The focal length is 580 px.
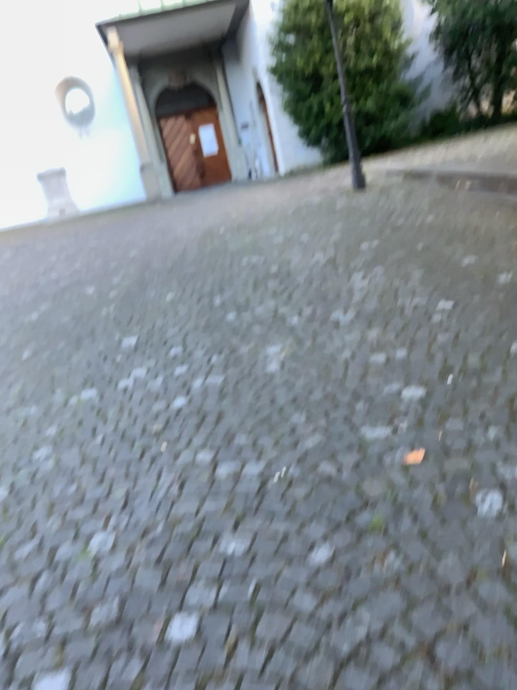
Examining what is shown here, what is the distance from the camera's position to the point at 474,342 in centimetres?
295

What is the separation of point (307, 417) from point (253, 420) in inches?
10.4

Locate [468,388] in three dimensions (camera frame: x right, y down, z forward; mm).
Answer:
(929, 223, 2531)

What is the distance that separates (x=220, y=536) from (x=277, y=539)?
0.21 m

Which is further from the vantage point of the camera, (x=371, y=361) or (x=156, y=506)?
(x=371, y=361)

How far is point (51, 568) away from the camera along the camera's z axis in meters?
2.00

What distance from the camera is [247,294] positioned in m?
4.75

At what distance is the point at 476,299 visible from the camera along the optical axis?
11.6 feet

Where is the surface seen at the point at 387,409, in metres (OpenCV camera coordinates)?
(0.57, 0.32, 2.53)

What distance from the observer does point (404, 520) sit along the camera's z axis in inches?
72.6

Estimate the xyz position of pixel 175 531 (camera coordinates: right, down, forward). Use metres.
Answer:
(-0.29, 0.69, 2.05)

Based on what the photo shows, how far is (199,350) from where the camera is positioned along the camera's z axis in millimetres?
3777

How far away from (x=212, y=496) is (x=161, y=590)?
46 cm

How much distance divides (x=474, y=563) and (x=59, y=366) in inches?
125

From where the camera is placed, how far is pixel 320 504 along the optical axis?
6.62 ft

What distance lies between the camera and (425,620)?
1.49m

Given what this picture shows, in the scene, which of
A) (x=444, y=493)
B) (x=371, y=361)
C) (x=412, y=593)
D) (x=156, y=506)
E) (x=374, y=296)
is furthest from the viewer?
(x=374, y=296)

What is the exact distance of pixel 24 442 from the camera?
303 cm

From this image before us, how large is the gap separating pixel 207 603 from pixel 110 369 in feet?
7.57

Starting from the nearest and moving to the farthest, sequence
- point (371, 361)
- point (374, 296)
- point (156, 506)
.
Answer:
point (156, 506)
point (371, 361)
point (374, 296)

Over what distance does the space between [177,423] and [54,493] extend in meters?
0.66

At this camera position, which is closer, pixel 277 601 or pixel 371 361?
pixel 277 601
